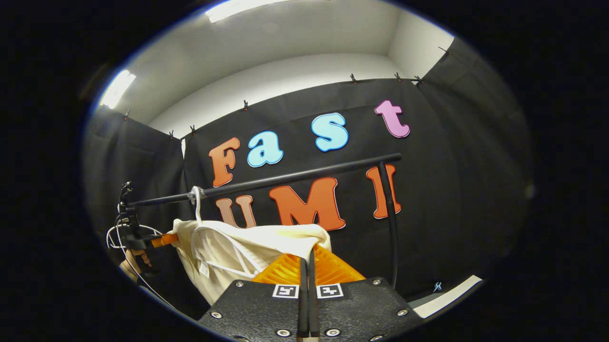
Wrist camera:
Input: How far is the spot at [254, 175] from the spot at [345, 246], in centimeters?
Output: 67.7 centimeters
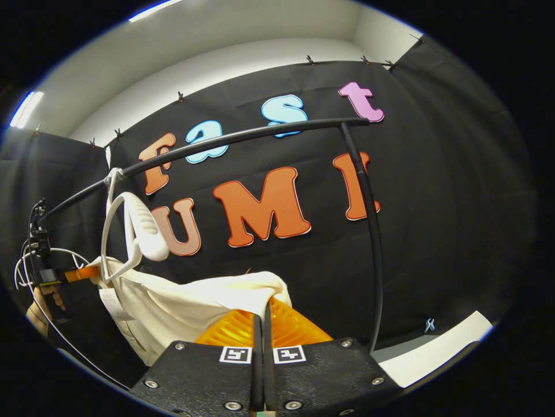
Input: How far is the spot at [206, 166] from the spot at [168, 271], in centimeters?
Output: 65.1 centimeters
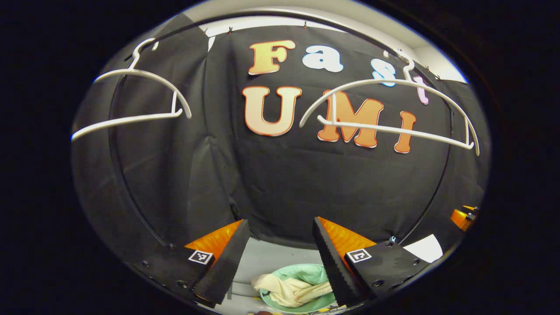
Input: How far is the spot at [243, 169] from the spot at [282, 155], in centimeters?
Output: 29.7 centimeters
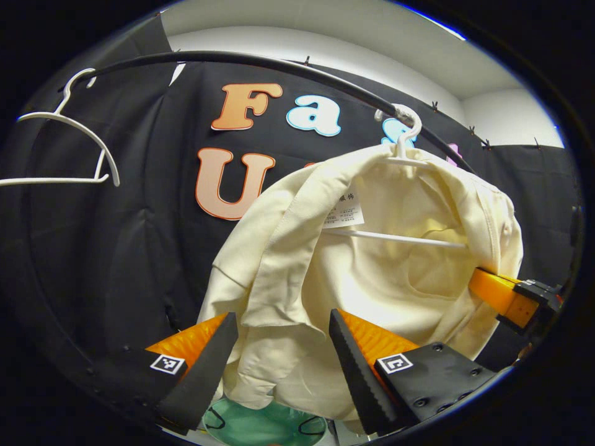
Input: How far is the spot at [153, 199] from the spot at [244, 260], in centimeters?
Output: 76.7 centimeters
